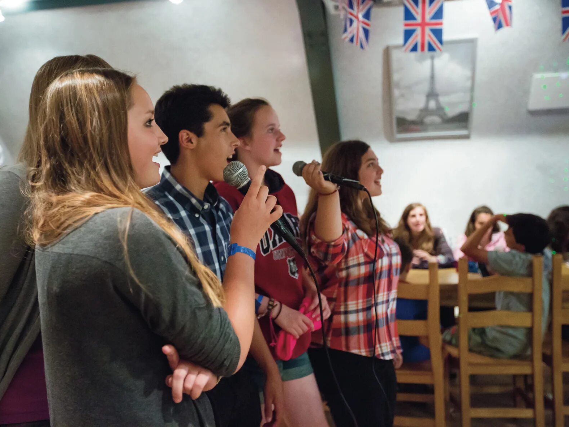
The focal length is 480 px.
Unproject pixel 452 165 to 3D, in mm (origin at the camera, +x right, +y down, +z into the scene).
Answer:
(1339, -380, 3873)

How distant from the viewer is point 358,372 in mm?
1778

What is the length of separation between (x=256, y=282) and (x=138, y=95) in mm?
777

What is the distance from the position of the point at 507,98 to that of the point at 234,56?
2017 millimetres

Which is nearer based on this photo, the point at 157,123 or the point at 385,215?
the point at 157,123

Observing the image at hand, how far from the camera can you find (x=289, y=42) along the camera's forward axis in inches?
132

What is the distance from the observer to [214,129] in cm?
146

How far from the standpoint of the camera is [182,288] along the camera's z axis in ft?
2.53

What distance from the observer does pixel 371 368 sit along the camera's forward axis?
5.81ft

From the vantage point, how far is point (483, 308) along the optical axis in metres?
3.23

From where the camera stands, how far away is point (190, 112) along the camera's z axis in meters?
1.45

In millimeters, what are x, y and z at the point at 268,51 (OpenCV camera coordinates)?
(-110, -1146, 3399)

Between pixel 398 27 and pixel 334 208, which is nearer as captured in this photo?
pixel 334 208

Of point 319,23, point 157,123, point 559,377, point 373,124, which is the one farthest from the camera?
point 373,124

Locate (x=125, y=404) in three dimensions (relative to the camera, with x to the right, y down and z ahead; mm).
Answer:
(-264, 318, 795)

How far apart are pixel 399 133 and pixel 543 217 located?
4.21ft

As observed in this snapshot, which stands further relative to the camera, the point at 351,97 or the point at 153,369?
the point at 351,97

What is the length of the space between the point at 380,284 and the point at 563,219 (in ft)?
6.44

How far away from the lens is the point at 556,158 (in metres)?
3.68

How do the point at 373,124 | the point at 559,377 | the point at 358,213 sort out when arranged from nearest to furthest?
the point at 358,213, the point at 559,377, the point at 373,124

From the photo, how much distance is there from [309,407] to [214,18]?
2.52 metres

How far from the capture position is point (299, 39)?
3.34m

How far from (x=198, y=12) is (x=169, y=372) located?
277cm
